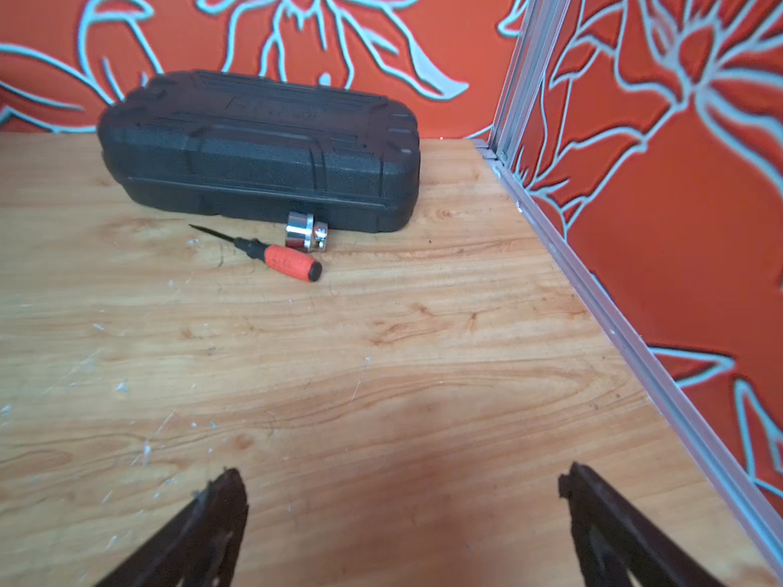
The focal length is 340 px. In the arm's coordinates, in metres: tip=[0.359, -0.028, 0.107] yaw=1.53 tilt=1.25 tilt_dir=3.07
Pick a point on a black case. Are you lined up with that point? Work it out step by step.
Black case: at (259, 145)
Where the gripper would land if lowered straight down: (385, 553)
Gap right in the image ≈ -0.104 m
Gap up in the image ≈ 0.219 m
Image right, in the arm's axes = (cos(yaw), sin(yaw)) = (cos(1.53), sin(1.53)) = (0.041, 0.999)
Image up, in the arm's axes = (-sin(yaw), cos(yaw)) = (-0.999, 0.041)
Move = gap right × image right + gap up × image up = -0.104 × (0.041, 0.999) + 0.219 × (-0.999, 0.041) = (-0.223, -0.095) m
New position = tip + move = (0.359, -0.028) + (-0.223, -0.095) = (0.136, -0.123) m
Distance to move = √((-0.223)² + (-0.095)²) = 0.242 m
Lined up (within 0.02 m)? 0.242 ≥ 0.02, so no
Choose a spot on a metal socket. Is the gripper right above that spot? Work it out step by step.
Metal socket: at (303, 238)
Where the gripper would land if lowered straight down: (385, 553)
Gap right in the image ≈ -0.070 m
Gap up in the image ≈ 0.182 m
Image right, in the arm's axes = (cos(yaw), sin(yaw)) = (cos(1.53), sin(1.53)) = (0.041, 0.999)
Image up, in the arm's axes = (-sin(yaw), cos(yaw)) = (-0.999, 0.041)
Move = gap right × image right + gap up × image up = -0.070 × (0.041, 0.999) + 0.182 × (-0.999, 0.041) = (-0.185, -0.062) m
New position = tip + move = (0.359, -0.028) + (-0.185, -0.062) = (0.174, -0.090) m
Distance to move = √((-0.185)² + (-0.062)²) = 0.195 m
Lined up (within 0.02 m)? 0.195 ≥ 0.02, so no
